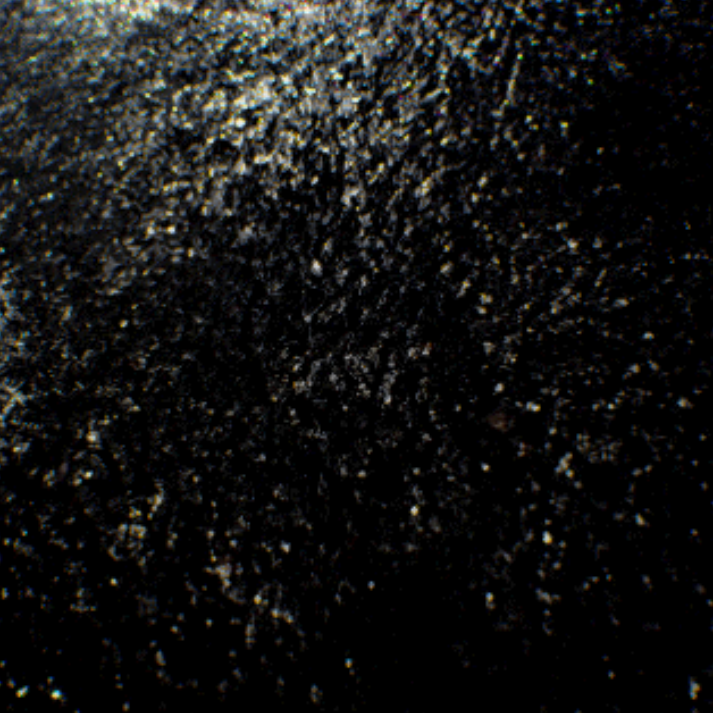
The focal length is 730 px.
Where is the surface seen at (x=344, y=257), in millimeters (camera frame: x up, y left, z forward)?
(140, 18, 1047)

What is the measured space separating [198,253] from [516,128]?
525 mm

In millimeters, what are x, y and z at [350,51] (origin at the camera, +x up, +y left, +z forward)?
(568, 11, 1371)

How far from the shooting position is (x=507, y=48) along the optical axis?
1.22 meters

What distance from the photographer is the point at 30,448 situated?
40.2 inches

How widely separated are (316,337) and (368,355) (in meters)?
0.09

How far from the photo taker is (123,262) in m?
1.21

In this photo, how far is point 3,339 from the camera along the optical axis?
3.91 ft

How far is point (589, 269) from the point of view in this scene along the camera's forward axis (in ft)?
2.94

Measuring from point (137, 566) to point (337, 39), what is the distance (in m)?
1.05

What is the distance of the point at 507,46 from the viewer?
1222 mm

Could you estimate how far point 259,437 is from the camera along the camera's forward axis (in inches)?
35.6

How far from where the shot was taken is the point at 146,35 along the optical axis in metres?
1.70

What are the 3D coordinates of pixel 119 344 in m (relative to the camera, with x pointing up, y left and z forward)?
(0.02, 0.36, 1.09)

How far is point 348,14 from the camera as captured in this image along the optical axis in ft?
4.77
